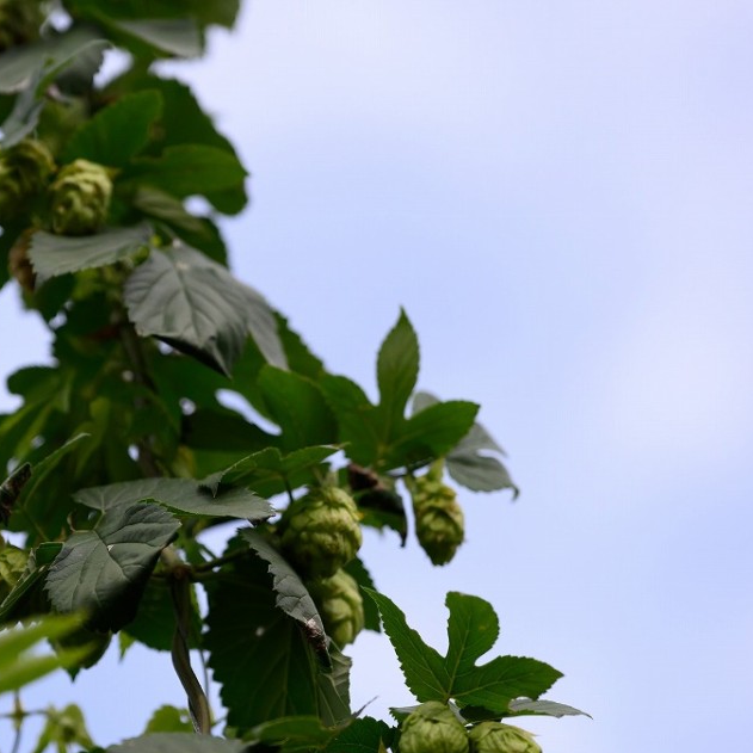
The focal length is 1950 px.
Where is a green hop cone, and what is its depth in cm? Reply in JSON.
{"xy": [437, 516], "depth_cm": 74.8}
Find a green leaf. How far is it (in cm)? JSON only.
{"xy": [179, 499], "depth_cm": 66.4}
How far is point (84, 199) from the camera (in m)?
0.761
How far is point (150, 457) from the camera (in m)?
0.794
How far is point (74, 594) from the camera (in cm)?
62.6
